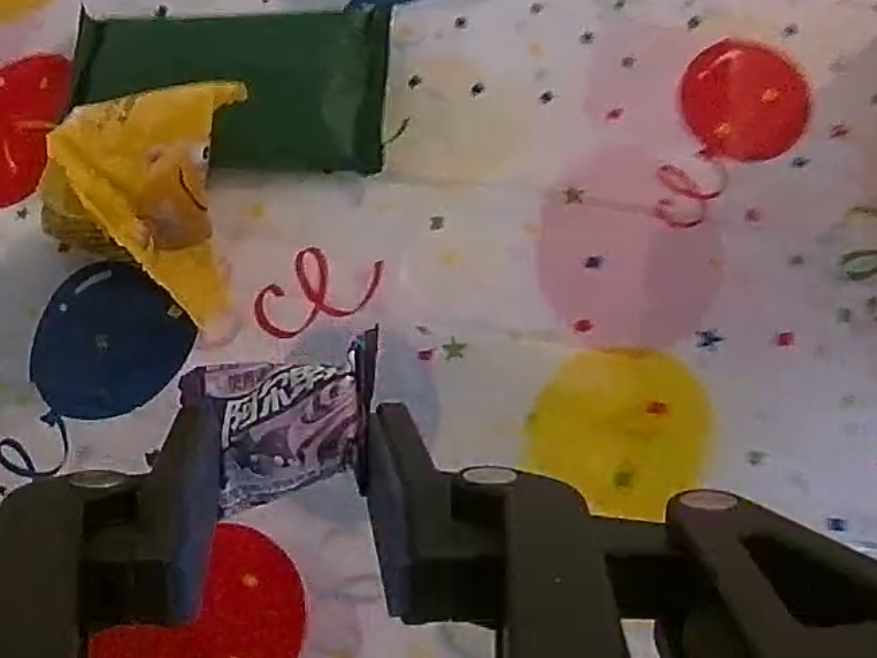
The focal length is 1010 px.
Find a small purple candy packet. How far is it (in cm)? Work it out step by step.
Pixel: (289, 426)
Opposite edges: (277, 362), (318, 479)
Apparent span = √((318 - 277)² + (479 - 362)²) = 124 px
True span ≈ 1.7 cm
Depth = focal length · true span / apparent span = 1010 · 1.7 / 124 = 13.8 cm
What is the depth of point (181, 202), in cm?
20.7
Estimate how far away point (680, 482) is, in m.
0.18
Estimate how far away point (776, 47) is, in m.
0.24
